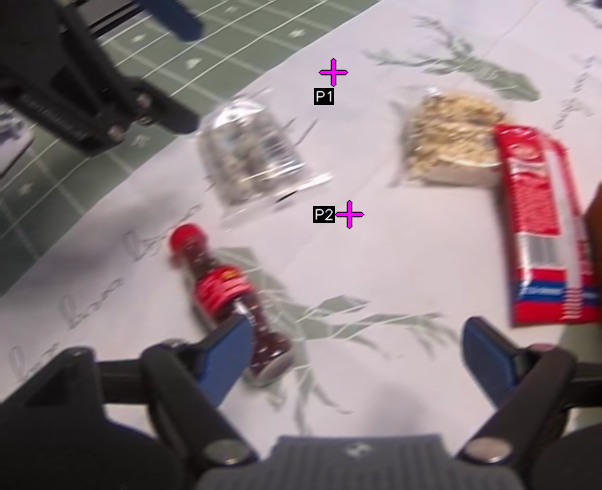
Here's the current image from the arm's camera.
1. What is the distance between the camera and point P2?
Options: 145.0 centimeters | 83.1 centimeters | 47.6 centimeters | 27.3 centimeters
27.3 centimeters
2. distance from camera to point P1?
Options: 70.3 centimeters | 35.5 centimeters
35.5 centimeters
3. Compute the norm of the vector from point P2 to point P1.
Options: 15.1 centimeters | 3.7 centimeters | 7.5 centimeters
15.1 centimeters
